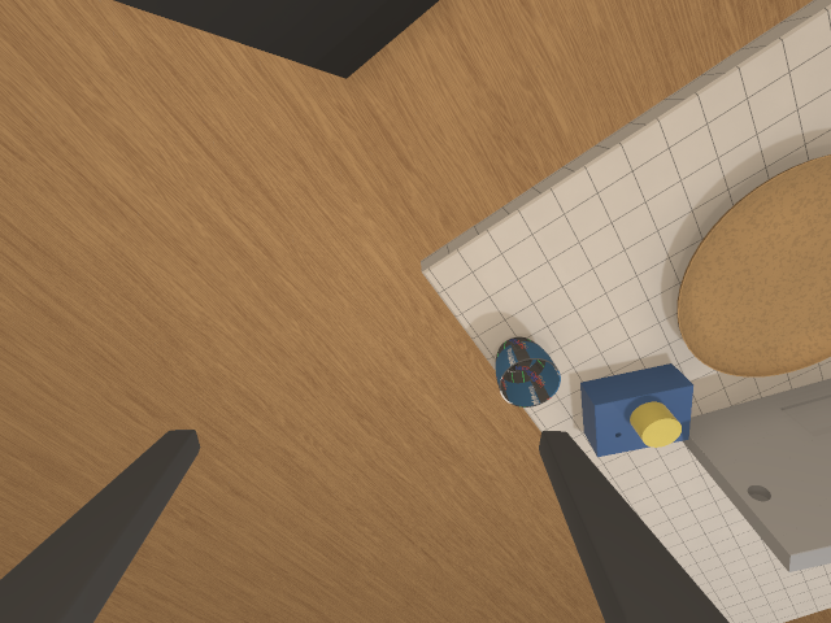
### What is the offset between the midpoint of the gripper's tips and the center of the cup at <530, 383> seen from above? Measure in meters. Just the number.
0.167

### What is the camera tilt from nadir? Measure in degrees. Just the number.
28

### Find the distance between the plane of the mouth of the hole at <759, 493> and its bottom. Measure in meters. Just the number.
0.012

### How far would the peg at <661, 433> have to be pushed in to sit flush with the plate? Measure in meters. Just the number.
0.022

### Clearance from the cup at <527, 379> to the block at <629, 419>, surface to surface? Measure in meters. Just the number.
0.049

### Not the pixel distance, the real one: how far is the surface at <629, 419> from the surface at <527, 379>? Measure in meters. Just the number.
0.100

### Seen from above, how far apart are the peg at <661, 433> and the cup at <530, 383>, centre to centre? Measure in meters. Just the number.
0.128

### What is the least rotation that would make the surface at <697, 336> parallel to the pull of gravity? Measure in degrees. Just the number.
62

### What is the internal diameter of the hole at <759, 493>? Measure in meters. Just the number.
0.015

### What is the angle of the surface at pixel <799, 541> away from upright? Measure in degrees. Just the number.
0

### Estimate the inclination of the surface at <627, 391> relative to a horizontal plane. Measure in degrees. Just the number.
89

